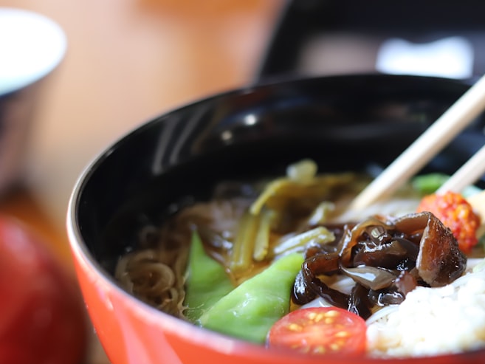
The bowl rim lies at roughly 0.21 meters from the camera.
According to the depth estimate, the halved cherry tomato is 0.26 meters from the camera.
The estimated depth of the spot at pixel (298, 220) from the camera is 0.34 meters.
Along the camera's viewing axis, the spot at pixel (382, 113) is 0.35 meters out.
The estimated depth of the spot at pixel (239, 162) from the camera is 0.35 meters.
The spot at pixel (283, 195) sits 0.34 meters from the camera.
